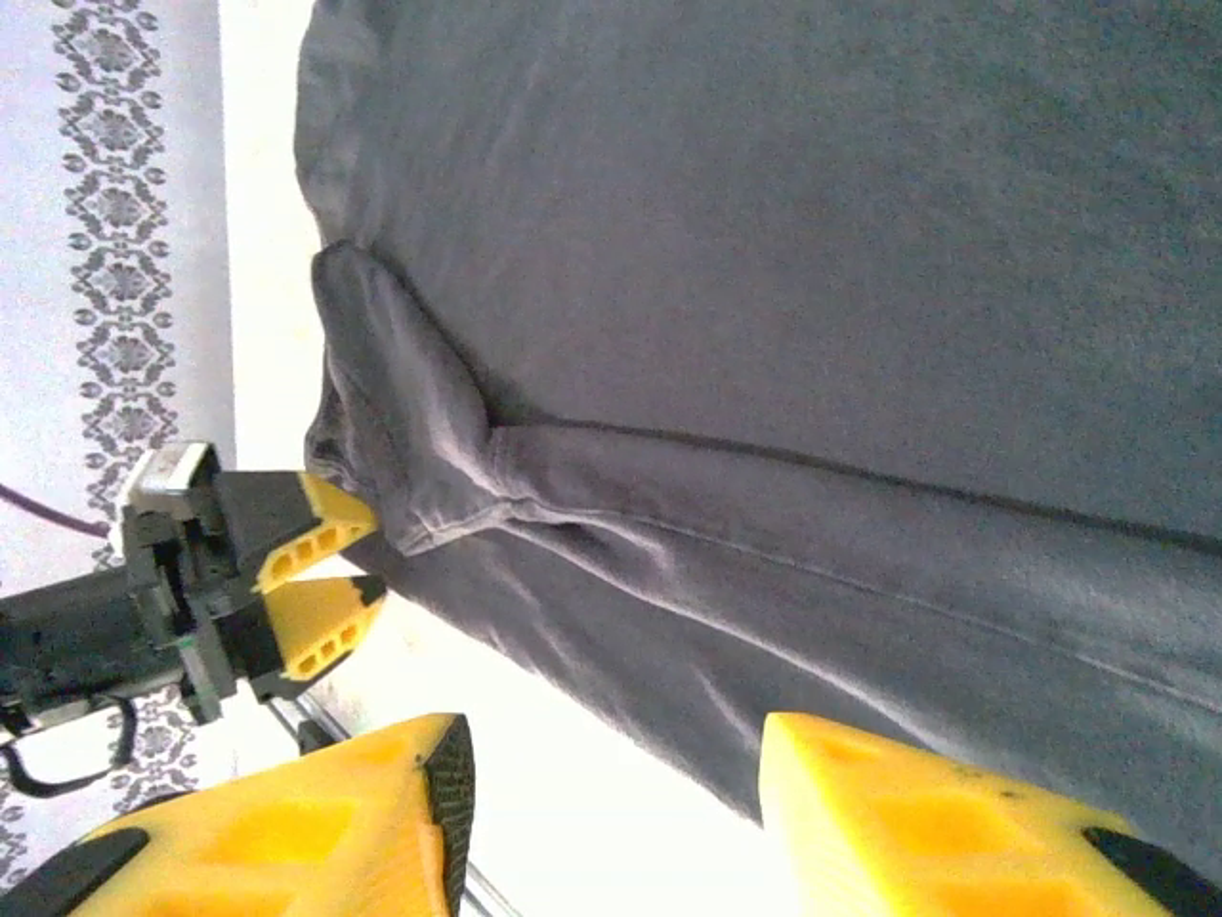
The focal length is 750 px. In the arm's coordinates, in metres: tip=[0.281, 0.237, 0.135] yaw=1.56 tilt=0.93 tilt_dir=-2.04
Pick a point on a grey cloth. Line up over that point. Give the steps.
Grey cloth: pixel (774, 342)
Spot straight below the gripper: (1021, 588)
Error right in the image ≈ -0.071 m
Error up in the image ≈ 0.060 m
Image right, in the arm's axes = (cos(yaw), sin(yaw)) = (cos(1.56), sin(1.56)) = (0.011, 1.000)
Image up, in the arm's axes = (-sin(yaw), cos(yaw)) = (-1.000, 0.011)
Move = error right × image right + error up × image up = -0.071 × (0.011, 1.000) + 0.060 × (-1.000, 0.011) = (-0.061, -0.070) m
Goal = tip + move = (0.281, 0.237) + (-0.061, -0.070) = (0.220, 0.167) m
Distance to move = √((-0.061)² + (-0.070)²) = 0.093 m
Already lined up (within 0.02 m)? 0.093 ≥ 0.02, so no
